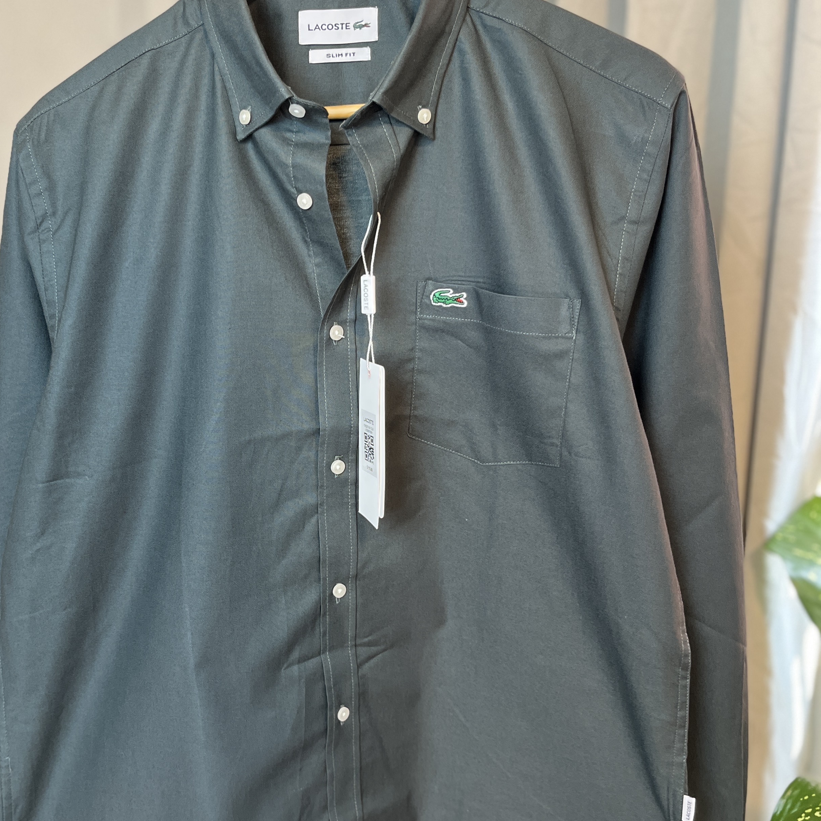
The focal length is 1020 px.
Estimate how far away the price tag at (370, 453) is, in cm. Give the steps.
Edge pixels: (372, 361), (371, 523)
Actual span ≈ 11.6 cm
Span in pixels = √((372 − 371)² + (523 − 361)²) = 162 px
Depth = focal length × actual span ÷ span in pixels = 1020 × 11.6 ÷ 162 = 73.0 cm
